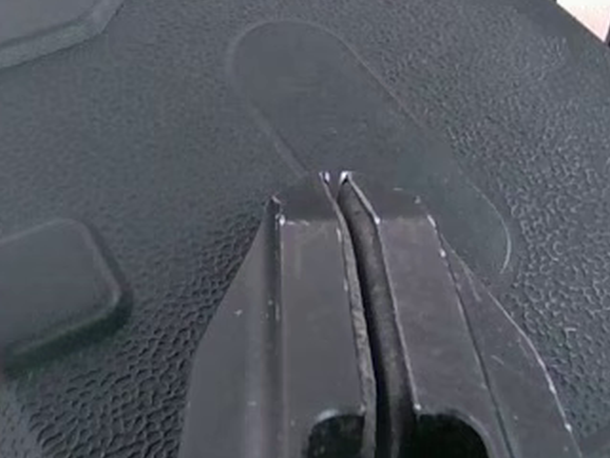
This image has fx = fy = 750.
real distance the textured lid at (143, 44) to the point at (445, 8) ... 60 mm
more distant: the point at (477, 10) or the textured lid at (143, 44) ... the point at (477, 10)
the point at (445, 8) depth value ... 148 mm
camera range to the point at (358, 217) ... 84 mm
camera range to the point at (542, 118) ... 135 mm
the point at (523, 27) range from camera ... 148 mm
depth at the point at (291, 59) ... 132 mm
